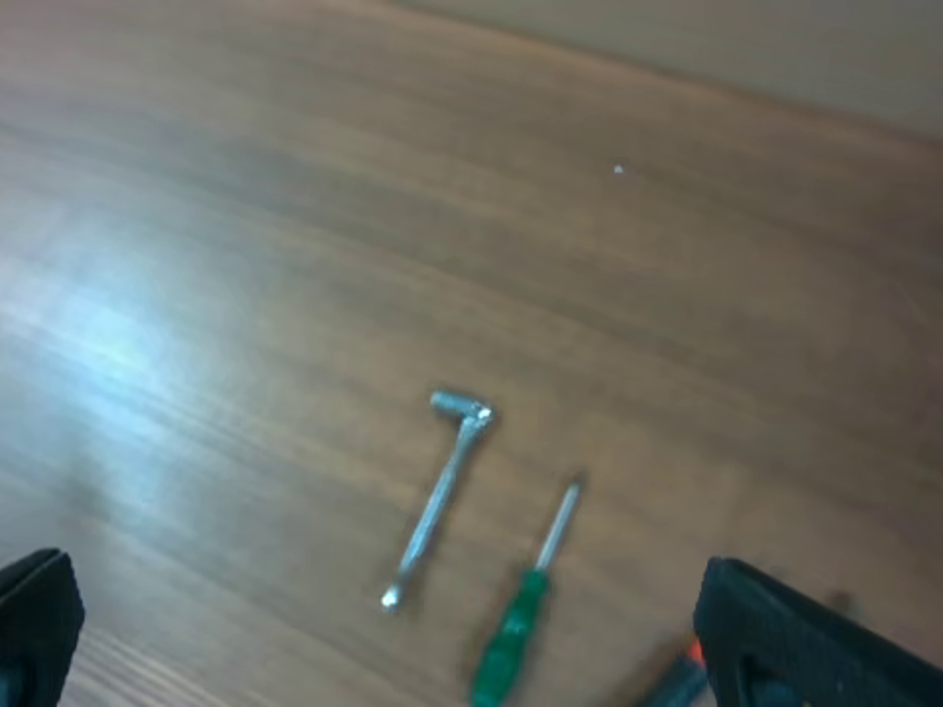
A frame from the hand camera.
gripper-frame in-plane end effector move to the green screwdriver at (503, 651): right: 5.6 centimetres and down: 18.9 centimetres
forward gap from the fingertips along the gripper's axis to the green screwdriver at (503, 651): 14.9 centimetres
